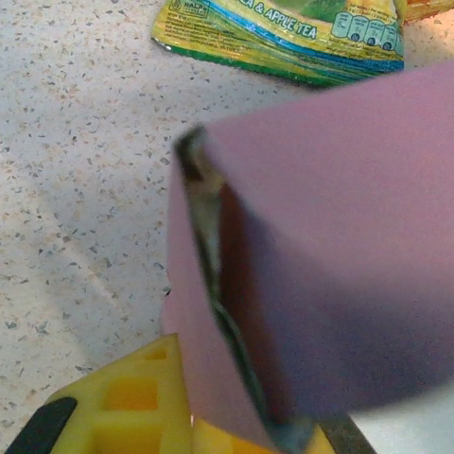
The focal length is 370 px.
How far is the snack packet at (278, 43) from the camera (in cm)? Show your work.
Actual size ≈ 12.6 cm
Edges: (159, 43), (402, 43)
Size in pixels = 402 − 159 = 243 px
Depth = focal length × actual size ÷ size in pixels = 370 × 12.6 ÷ 243 = 19.2 cm
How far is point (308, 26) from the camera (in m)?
0.189
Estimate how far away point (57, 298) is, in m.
0.152
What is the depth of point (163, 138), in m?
0.183
